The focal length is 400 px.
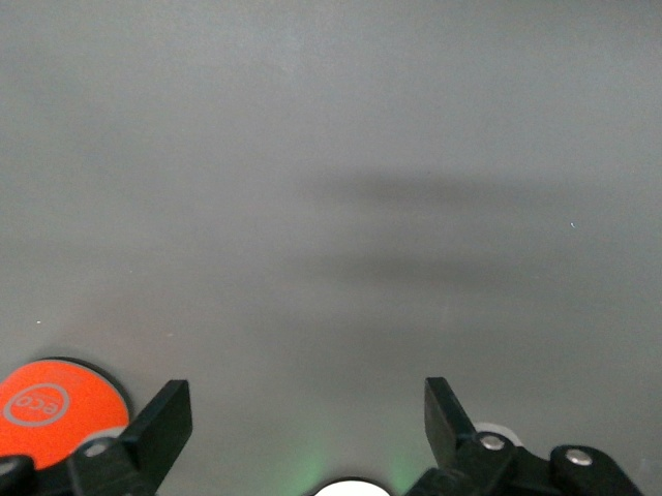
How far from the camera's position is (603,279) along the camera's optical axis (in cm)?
51.3

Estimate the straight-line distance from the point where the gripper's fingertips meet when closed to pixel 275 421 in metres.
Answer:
0.498

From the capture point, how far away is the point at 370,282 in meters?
0.523

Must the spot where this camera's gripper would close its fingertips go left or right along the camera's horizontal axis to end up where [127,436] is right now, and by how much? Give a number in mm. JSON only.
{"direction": "left", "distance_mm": 50}

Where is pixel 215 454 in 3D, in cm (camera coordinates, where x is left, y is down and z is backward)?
(19.2, 32.6, -64.4)

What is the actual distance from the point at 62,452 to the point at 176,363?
0.529ft

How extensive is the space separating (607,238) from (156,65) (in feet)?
1.855

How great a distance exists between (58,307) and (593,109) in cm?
71.4

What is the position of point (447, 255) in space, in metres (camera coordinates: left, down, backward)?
(-0.143, 0.004, -0.506)

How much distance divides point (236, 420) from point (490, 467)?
591mm

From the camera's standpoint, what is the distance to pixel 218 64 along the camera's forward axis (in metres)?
0.429

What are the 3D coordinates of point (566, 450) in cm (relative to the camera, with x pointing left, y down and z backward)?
(-5.7, 4.9, -9.8)

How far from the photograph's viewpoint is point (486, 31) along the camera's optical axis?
0.411 m

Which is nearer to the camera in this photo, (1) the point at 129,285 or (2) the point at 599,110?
(2) the point at 599,110

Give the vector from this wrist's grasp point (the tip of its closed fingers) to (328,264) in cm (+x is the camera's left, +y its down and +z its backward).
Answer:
(-0.3, -4.7, -35.0)

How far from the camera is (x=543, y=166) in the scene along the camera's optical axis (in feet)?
1.514

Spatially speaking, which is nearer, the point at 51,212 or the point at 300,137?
the point at 300,137

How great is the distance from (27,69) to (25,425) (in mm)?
412

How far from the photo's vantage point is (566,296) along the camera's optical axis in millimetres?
523

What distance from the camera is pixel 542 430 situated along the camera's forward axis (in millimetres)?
609

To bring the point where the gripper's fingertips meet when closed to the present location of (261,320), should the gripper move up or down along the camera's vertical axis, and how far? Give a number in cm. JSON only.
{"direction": "down", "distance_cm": 3.1}

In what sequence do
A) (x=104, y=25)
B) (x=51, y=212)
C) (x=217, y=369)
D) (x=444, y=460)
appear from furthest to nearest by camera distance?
(x=217, y=369)
(x=51, y=212)
(x=104, y=25)
(x=444, y=460)

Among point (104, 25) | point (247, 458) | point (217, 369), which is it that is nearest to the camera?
point (104, 25)

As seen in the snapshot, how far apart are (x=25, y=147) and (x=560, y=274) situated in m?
0.673

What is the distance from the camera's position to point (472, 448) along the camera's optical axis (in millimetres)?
104

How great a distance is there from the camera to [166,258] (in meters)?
0.517
